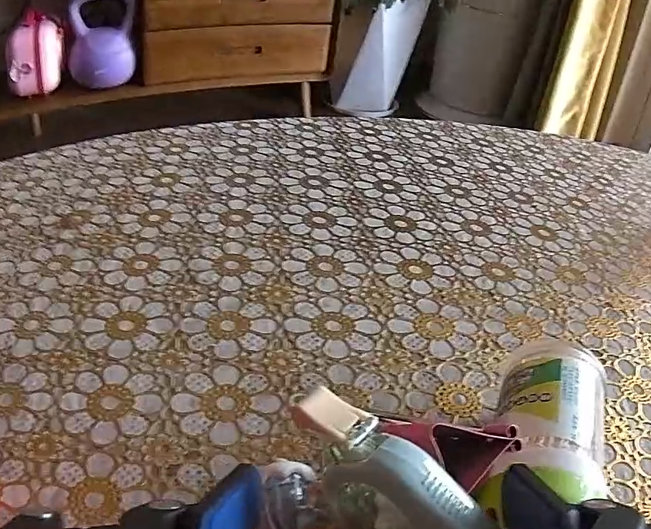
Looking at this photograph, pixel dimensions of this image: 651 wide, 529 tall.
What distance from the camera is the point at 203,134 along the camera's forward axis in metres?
0.42

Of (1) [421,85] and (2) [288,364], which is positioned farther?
(1) [421,85]

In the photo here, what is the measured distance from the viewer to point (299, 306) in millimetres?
272

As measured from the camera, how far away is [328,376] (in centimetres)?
23.7

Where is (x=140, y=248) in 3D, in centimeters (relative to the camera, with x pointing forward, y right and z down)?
(29.8, -9.9, -1.0)

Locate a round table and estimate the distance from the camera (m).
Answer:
(312, 226), 0.327 m

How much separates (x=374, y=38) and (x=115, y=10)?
696mm

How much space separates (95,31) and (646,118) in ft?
5.09

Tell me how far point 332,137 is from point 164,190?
0.14 m

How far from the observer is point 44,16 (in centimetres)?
122.1

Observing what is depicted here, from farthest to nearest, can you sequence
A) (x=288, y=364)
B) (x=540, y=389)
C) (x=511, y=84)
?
(x=511, y=84) → (x=288, y=364) → (x=540, y=389)

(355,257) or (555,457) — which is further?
(355,257)

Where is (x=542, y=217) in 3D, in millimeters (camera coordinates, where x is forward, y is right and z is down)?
(368, 145, -34)

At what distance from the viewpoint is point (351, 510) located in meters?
0.14

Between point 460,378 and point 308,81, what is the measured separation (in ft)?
4.62

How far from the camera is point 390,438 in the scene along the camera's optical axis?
0.452 ft

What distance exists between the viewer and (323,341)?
10.02 inches

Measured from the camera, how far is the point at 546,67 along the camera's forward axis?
1.50 meters
